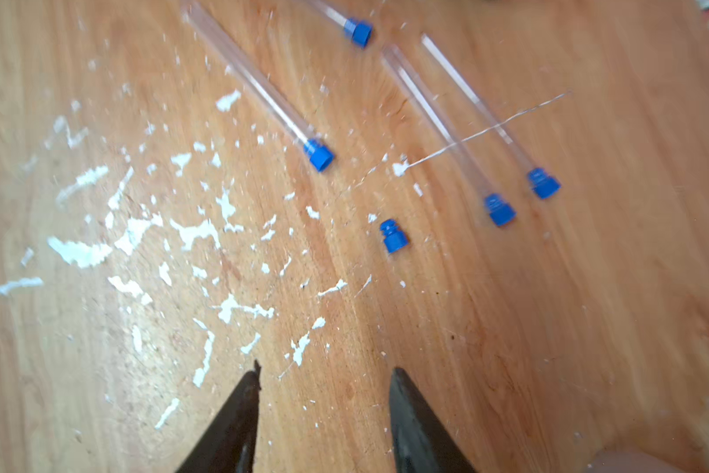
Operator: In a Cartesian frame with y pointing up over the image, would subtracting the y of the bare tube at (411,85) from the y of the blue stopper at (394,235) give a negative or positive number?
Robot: negative
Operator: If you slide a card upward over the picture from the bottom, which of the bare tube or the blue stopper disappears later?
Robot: the bare tube
